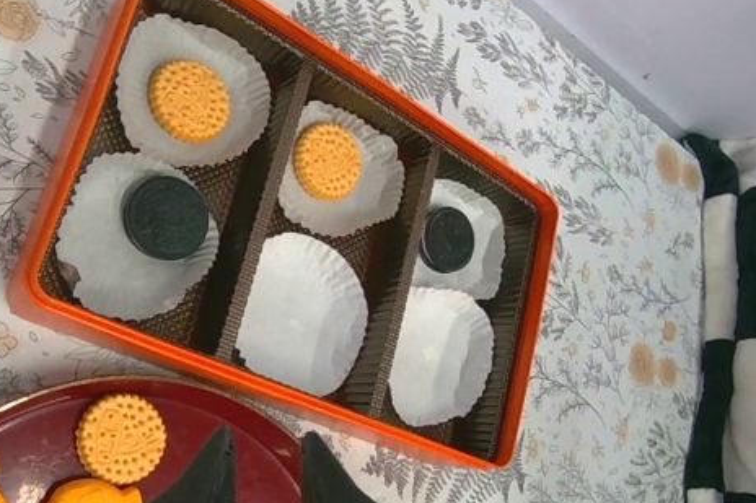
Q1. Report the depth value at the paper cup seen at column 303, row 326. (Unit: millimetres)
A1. The depth is 437mm.

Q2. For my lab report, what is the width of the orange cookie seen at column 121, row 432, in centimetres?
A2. 4.7cm or so.

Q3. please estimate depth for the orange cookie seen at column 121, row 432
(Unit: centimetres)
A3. The depth is 37.0cm.

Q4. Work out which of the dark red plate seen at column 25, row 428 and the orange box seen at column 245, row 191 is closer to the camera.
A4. The dark red plate is the nearer one.

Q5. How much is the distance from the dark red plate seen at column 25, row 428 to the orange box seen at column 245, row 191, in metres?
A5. The distance is about 0.179m.

